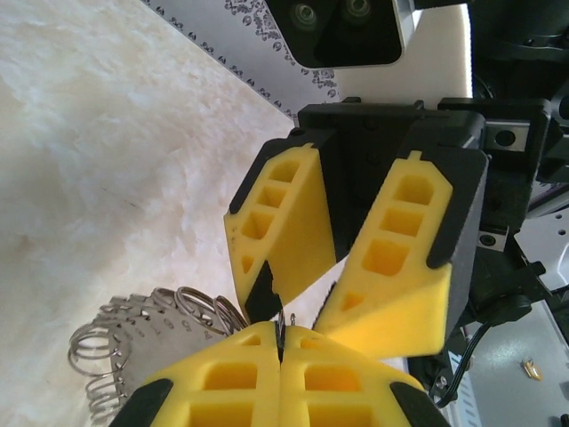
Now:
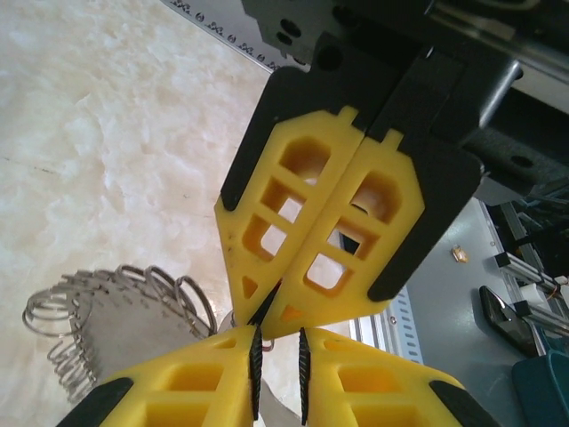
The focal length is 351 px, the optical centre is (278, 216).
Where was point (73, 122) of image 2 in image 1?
[163, 168]
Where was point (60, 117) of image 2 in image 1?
[153, 162]
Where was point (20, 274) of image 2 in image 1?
[90, 295]
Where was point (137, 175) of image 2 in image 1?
[211, 224]
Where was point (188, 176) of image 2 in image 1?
hidden
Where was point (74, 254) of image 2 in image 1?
[142, 287]
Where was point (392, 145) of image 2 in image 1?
moved
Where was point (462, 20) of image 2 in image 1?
moved
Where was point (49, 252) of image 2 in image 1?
[121, 279]
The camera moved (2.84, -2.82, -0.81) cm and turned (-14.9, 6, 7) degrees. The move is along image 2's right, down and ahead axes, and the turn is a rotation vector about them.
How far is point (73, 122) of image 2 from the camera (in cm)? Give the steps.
Same point in image 1: (163, 168)
Lens distortion: small
Corrected for the turn = (163, 168) rotated by (14.9, -6, -7) degrees = (99, 84)
Disparity in y = 84 - 122 = -38 px
Pixels from centre = 84 - 216 = -132 px
Depth = (focal length * move down - pixels from centre * move ahead) / disparity = (351 * (-2.82) - (-132) * (-0.81)) / (-38) = (-989.82 - 106.92) / (-38) = -1096.74 / (-38) = 28.9 cm
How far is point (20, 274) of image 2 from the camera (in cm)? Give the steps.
Same point in image 1: (90, 295)
Lens distortion: small
Corrected for the turn = (90, 295) rotated by (14.9, -6, -7) degrees = (53, 230)
Disparity in y = 230 - 274 = -44 px
Pixels from centre = 230 - 216 = 14 px
Depth = (focal length * move down - pixels from centre * move ahead) / disparity = (351 * (-2.82) - 14 * (-0.81)) / (-44) = (-989.82 - (-11.34)) / (-44) = -978.48 / (-44) = 22.2 cm
